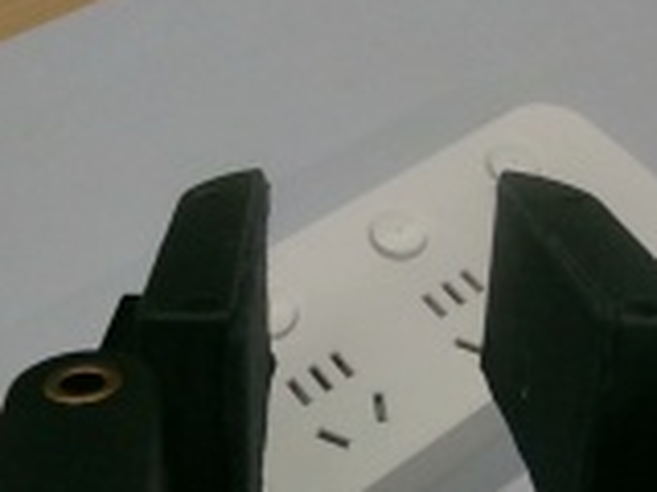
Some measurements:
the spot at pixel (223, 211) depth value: 10.2 centimeters
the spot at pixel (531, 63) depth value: 32.9 centimeters
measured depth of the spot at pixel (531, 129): 26.5 centimeters
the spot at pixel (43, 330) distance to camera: 25.7 centimeters
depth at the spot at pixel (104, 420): 7.1 centimeters
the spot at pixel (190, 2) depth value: 34.1 centimeters
